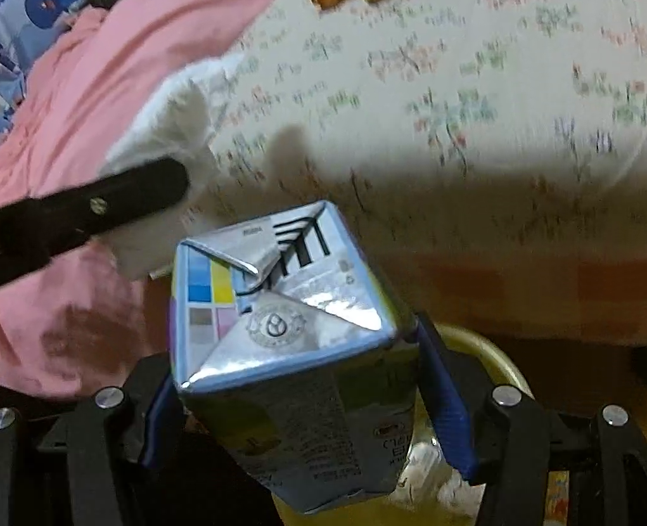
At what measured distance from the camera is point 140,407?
74 millimetres

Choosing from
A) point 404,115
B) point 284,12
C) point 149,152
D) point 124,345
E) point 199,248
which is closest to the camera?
point 199,248

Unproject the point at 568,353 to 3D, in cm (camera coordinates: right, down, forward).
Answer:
(33.2, 13.1, 44.6)

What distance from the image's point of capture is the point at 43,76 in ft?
3.051

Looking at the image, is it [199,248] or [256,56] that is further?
[256,56]

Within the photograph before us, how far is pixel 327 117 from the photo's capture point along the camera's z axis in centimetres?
20.6

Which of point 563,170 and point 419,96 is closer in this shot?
point 563,170

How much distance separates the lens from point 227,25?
37.5 cm

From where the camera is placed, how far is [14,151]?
27.76 inches

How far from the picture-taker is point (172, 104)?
133 mm

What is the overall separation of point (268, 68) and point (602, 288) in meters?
0.300

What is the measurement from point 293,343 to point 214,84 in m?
0.118

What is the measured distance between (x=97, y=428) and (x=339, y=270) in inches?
2.43

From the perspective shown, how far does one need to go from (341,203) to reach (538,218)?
0.345 ft

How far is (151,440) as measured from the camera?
6.7 centimetres

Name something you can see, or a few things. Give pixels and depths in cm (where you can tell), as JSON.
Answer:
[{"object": "drink carton", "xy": [289, 351], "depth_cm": 7.5}, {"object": "yellow bin", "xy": [492, 364]}]

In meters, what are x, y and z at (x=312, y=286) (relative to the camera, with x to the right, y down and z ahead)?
(-0.002, 0.005, 0.084)

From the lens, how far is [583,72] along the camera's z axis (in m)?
0.139
